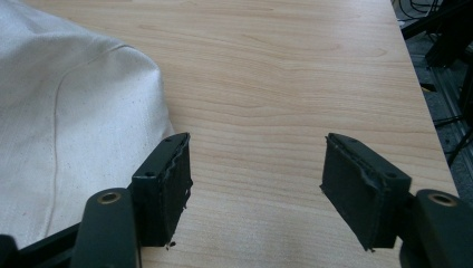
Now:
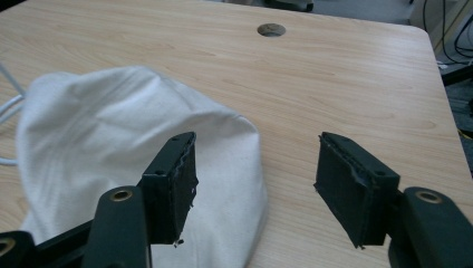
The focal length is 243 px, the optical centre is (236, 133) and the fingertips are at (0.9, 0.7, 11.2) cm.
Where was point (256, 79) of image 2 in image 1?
[178, 22]
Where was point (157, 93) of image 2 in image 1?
out of view
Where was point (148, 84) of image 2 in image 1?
out of view
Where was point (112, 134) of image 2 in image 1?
out of view
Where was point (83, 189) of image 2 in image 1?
out of view
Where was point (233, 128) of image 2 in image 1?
[122, 65]
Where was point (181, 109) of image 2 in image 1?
[12, 30]
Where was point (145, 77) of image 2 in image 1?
out of view
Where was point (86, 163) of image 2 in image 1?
out of view
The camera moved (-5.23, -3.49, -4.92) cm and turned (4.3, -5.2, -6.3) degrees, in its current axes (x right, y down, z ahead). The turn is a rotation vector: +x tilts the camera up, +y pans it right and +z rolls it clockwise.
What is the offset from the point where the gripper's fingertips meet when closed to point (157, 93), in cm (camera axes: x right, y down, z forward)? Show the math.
Same point in image 1: out of view, so can't triangulate
Depth ≈ 18.1 cm
Right of the camera = (x - centre x) * depth / focal length = (157 - 236) * 18.1 / 243 = -5.9 cm
Down from the camera = (y - centre y) * depth / focal length = (93 - 133) * 18.1 / 243 = -3.0 cm
Offset = (right, down, depth) - fingertips = (-5.9, -3.0, 18.1) - (0.9, 0.7, 11.2) = (-6.8, -3.7, 6.9) cm
Would the fingertips close on that exact spot? no
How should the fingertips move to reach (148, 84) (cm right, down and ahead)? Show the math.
Same point in image 1: out of view, so can't triangulate
Depth ≈ 18.4 cm
Right of the camera = (x - centre x) * depth / focal length = (148 - 236) * 18.4 / 243 = -6.7 cm
Down from the camera = (y - centre y) * depth / focal length = (84 - 133) * 18.4 / 243 = -3.7 cm
Offset = (right, down, depth) - fingertips = (-6.7, -3.7, 18.4) - (0.9, 0.7, 11.2) = (-7.6, -4.4, 7.2) cm
Would the fingertips close on that exact spot? no
